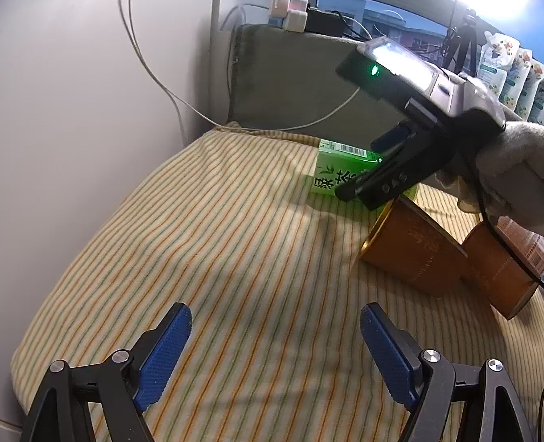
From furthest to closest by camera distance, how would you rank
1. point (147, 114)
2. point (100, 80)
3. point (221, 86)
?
1. point (221, 86)
2. point (147, 114)
3. point (100, 80)

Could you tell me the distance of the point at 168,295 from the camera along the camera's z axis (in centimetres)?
16.6

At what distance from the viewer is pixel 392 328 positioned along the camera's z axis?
8.4cm

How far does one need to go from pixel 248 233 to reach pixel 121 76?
24.7cm

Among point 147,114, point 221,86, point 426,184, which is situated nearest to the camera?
point 147,114

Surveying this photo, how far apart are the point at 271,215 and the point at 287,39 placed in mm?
311

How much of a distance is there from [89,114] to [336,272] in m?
0.300

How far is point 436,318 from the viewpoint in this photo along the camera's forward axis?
16.6 cm

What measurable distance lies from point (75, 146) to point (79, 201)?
6.3 centimetres

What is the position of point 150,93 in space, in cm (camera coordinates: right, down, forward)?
(-16.9, -18.2, 28.3)

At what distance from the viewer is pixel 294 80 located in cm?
37.0

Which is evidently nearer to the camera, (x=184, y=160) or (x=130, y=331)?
(x=130, y=331)

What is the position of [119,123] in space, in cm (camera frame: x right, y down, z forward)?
(-18.9, -12.5, 25.0)

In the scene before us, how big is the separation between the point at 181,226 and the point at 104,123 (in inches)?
6.46

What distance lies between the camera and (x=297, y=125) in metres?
0.417

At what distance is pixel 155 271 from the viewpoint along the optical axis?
0.181 metres

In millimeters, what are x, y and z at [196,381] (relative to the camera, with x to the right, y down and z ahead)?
(-46, 95, 121)

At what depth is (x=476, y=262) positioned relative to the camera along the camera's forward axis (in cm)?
17.0

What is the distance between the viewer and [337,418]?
109 millimetres

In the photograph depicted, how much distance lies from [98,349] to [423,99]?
0.267 meters

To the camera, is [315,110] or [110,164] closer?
[110,164]

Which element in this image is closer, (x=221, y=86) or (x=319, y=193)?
(x=319, y=193)

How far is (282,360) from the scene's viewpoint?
138 mm
